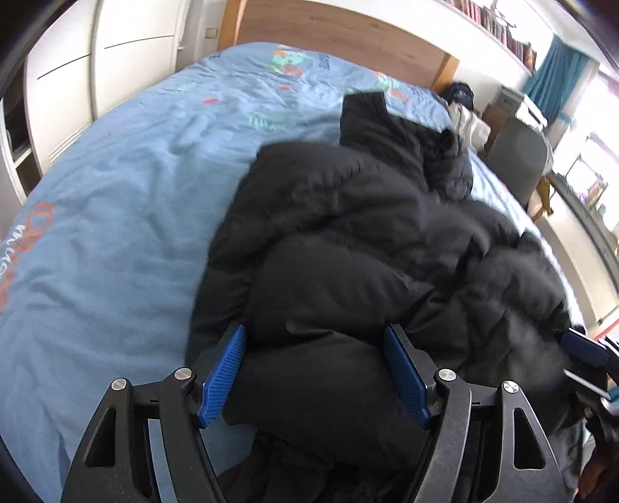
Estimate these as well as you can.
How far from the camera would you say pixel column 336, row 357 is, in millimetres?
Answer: 101
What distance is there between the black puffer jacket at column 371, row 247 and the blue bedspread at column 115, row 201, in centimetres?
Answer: 30.1
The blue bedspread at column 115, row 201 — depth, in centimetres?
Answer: 21.4
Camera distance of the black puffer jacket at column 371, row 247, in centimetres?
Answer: 13.4
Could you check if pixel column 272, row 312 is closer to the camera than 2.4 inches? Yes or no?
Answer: no
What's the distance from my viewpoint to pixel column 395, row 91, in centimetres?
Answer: 95.1
